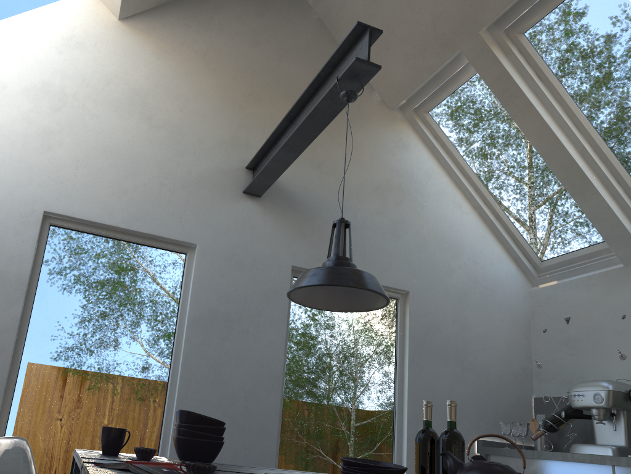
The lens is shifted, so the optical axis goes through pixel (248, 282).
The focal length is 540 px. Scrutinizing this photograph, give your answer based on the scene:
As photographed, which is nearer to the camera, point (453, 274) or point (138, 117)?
point (138, 117)

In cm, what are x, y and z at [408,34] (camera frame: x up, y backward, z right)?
(182, -394, 118)

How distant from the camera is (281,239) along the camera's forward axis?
3843mm

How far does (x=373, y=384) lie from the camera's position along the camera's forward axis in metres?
3.91

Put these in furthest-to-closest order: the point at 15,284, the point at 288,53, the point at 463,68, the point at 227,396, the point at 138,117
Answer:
the point at 288,53 → the point at 463,68 → the point at 138,117 → the point at 227,396 → the point at 15,284

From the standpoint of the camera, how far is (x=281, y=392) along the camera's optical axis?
364 centimetres

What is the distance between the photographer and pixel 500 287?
442 cm

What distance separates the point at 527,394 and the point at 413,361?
1.06m

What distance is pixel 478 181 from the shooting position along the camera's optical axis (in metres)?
4.44

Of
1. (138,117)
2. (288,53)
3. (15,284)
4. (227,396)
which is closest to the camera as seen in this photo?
(15,284)

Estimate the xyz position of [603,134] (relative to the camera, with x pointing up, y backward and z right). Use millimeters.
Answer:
(966, -3519, 2326)

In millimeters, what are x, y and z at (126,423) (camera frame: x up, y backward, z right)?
(-859, -3297, -757)

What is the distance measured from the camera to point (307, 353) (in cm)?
379

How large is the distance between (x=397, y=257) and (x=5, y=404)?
2.89 metres

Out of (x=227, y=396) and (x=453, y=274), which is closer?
(x=227, y=396)

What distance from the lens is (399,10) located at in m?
3.88

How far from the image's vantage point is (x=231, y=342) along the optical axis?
3.54 meters

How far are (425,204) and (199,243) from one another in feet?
6.36

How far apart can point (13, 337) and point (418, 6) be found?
346 centimetres

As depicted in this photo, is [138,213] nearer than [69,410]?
No

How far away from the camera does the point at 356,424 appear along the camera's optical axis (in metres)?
3.79

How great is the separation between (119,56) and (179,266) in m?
1.53

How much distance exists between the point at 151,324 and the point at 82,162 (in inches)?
44.7
